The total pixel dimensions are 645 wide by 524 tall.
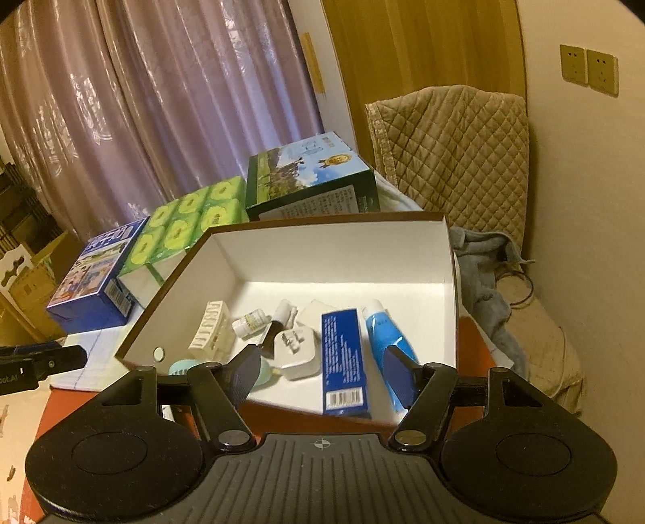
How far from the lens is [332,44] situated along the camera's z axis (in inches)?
19.44

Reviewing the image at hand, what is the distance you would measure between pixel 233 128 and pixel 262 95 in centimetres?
21.7

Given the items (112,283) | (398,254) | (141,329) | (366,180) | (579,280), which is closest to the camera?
(141,329)

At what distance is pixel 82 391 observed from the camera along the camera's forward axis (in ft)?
1.306

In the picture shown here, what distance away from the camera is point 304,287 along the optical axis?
457mm

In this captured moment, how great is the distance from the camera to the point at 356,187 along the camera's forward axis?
1.448 ft

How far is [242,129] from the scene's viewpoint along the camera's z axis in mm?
1285

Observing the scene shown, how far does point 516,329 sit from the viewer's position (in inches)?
24.97

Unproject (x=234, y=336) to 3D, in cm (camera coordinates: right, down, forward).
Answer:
(-12.5, 8.2, 41.4)

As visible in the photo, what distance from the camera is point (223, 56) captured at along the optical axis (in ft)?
3.396

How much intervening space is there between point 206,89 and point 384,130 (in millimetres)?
1049

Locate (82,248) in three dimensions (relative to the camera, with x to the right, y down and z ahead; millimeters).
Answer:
(-1135, -144, 1099)

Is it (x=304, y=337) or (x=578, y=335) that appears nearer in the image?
(x=304, y=337)

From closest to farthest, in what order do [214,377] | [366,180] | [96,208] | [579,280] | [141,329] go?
[214,377], [141,329], [366,180], [579,280], [96,208]

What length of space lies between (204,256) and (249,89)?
1.103m

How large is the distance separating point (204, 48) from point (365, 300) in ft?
4.453

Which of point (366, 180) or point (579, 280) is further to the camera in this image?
point (579, 280)

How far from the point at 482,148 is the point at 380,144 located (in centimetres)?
25.4

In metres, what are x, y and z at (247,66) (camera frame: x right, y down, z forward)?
(-0.327, -0.944, 1.071)

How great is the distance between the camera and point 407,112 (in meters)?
0.538

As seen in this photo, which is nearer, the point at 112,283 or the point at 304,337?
the point at 304,337

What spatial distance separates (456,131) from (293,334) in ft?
1.821

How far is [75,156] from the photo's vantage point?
1.169 metres
